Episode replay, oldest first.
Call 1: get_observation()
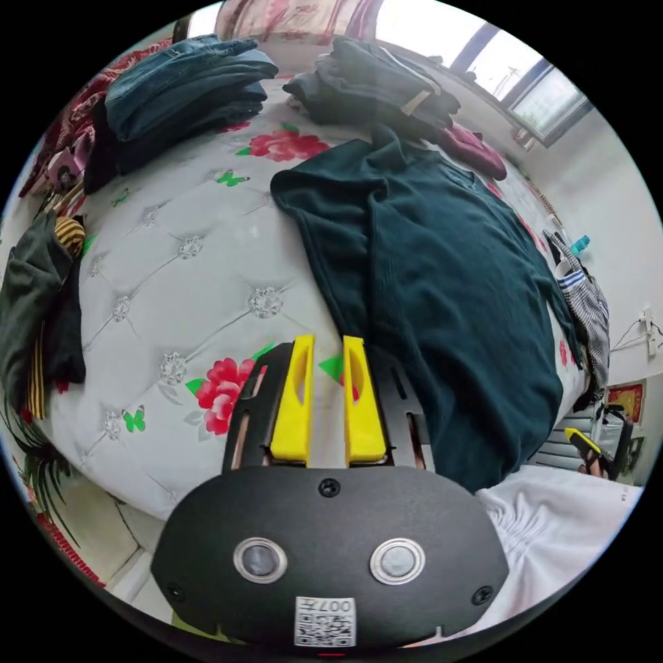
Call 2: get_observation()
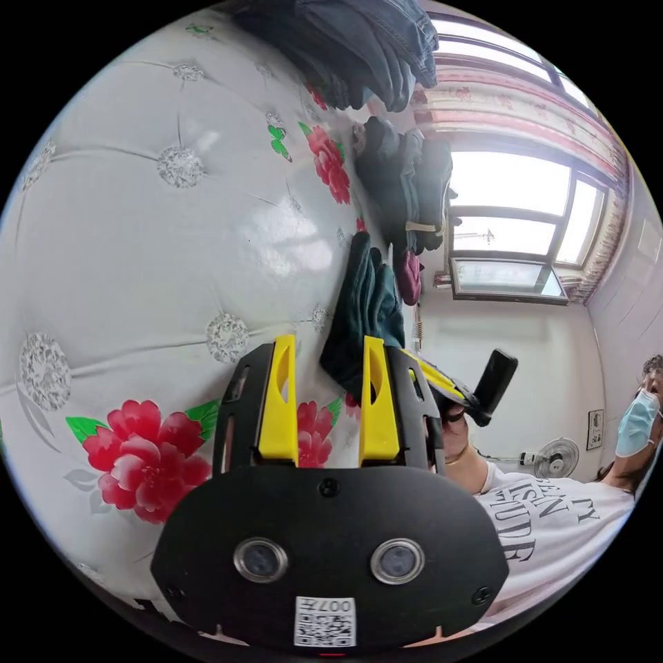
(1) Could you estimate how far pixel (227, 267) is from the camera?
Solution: 0.114 metres
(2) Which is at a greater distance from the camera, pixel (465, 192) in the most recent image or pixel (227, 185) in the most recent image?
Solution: pixel (465, 192) in the most recent image
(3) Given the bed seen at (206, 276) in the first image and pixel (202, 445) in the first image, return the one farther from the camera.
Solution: the bed seen at (206, 276) in the first image
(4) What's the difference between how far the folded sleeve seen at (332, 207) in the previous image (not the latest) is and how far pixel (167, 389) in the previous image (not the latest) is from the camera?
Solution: 0.061 metres
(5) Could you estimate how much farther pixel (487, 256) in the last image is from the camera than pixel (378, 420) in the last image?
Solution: 1.610 metres
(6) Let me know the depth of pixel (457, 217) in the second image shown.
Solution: 1.547 metres
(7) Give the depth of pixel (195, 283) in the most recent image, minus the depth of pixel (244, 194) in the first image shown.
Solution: -0.102 metres
